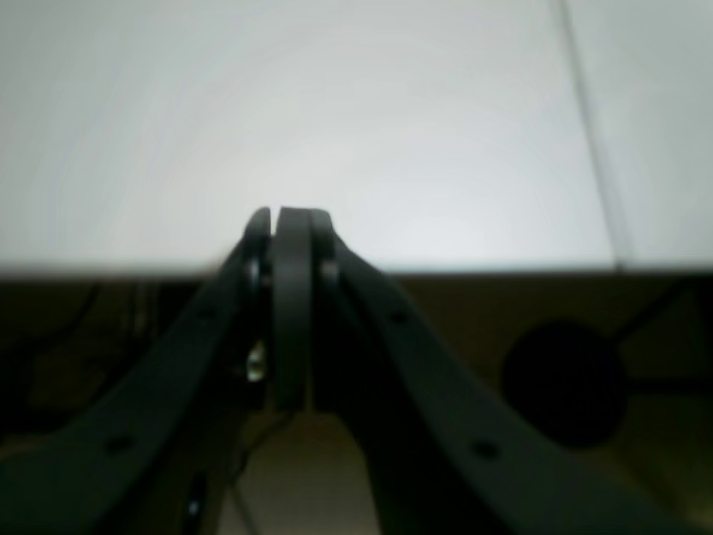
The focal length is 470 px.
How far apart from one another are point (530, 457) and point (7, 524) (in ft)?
0.187

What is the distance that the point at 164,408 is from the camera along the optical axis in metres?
0.060

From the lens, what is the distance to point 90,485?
0.048 meters

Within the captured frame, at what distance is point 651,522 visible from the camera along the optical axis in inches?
1.96

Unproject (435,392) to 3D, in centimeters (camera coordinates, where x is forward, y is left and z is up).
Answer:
(6.5, -1.0, -1.7)

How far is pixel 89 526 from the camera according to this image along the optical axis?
0.043m

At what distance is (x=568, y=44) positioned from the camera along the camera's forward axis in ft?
0.594

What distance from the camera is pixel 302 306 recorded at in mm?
87

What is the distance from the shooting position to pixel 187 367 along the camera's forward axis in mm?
67

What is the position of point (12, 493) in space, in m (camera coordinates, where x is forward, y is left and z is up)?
(0.045, 0.037, -0.024)

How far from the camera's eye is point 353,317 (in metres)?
0.084

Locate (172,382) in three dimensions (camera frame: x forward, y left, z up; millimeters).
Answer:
(64, 27, -16)

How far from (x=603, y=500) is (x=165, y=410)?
2.05 inches

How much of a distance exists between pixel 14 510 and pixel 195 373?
0.027 meters

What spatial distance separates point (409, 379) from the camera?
2.62 inches

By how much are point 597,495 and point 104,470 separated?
0.054 metres
